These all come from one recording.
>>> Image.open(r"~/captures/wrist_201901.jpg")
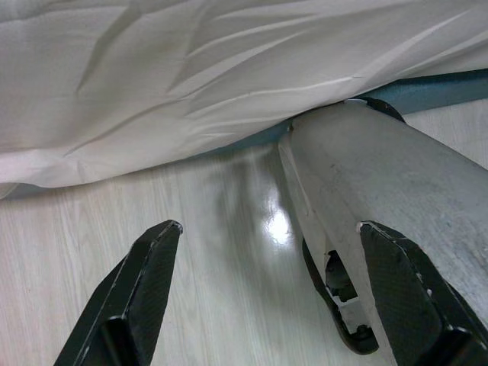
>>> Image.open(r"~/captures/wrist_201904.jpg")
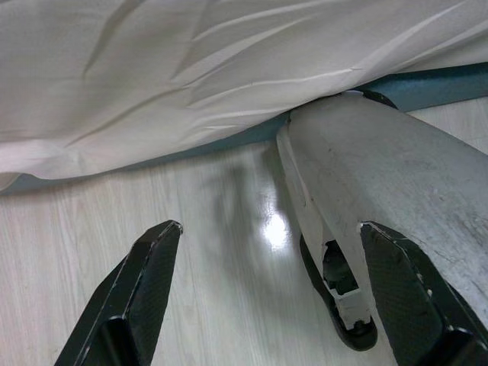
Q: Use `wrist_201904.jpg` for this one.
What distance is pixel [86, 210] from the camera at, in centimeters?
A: around 54.2 cm
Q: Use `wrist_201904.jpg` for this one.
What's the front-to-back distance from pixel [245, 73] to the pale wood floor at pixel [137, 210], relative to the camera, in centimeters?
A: around 34.3 cm
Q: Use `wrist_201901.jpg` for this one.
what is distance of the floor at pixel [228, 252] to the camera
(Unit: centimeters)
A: around 52.9 cm
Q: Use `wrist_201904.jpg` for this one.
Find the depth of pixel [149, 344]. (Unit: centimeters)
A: around 7.8 cm
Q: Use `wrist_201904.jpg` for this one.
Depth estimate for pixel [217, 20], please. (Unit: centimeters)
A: around 14.6 cm
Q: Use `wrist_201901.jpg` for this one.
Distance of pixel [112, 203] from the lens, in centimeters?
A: around 53.4 cm
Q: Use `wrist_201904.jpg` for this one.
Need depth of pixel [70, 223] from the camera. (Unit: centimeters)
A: around 54.3 cm
